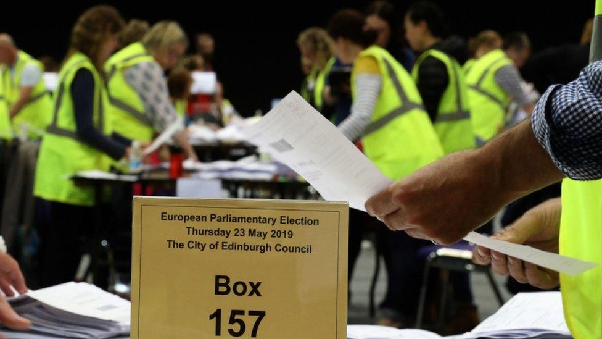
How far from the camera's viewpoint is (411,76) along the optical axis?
4426 millimetres

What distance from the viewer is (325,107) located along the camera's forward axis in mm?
5109

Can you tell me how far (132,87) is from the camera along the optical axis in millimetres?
4680

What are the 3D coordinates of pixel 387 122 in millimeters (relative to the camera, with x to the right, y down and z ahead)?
(395, -215, 3916)

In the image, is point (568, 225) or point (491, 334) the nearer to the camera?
point (568, 225)

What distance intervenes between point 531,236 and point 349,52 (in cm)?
330

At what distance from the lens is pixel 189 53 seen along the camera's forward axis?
12984 millimetres

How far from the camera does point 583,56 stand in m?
4.24

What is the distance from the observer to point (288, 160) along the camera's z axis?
3.44 ft

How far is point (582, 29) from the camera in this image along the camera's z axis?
11.4 m

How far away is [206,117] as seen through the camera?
8.42m

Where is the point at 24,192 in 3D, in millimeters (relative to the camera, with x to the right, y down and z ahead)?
(-1486, 126, 4590)

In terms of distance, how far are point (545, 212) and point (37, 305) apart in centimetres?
75

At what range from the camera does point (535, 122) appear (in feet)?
2.79

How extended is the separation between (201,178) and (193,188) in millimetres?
250

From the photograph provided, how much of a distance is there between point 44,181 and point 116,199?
1.19 feet

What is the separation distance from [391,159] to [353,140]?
221 mm

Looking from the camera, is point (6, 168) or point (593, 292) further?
point (6, 168)

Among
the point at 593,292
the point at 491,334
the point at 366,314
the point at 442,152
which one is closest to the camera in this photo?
the point at 593,292

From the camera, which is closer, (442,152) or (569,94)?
(569,94)

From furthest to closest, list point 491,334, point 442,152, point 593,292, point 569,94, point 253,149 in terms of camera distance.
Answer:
point 253,149, point 442,152, point 491,334, point 593,292, point 569,94

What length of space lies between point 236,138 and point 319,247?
6212mm

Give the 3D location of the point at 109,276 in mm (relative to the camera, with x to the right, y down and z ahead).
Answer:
(-1132, 631, 5039)
